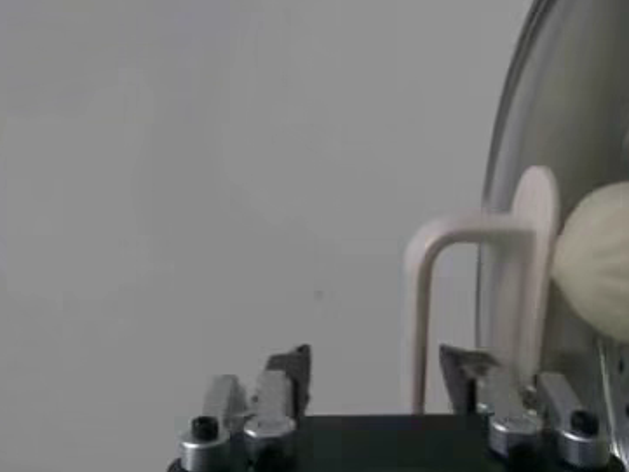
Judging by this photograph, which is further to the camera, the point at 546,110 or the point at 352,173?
the point at 352,173

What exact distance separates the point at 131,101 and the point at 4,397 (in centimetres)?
31.5

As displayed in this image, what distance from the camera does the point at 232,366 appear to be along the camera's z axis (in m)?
0.560

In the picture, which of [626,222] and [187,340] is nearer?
[626,222]

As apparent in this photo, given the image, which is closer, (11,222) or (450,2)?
(450,2)

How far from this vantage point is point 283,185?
20.87 inches

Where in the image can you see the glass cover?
(551, 110)

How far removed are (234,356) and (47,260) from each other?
19.7 centimetres

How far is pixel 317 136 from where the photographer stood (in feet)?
1.710

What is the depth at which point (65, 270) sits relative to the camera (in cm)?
55.3

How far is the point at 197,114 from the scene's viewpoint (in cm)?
52.4

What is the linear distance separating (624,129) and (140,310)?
1.451 ft

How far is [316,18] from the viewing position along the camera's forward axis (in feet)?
1.656

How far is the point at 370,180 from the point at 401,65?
10.7cm

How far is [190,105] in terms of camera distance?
0.523 metres

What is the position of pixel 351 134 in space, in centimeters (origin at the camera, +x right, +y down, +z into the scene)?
(3.4, -9.2, 52.0)

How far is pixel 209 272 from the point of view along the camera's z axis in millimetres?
546

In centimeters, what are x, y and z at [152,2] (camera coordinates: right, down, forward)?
(-14.3, -20.7, 51.1)
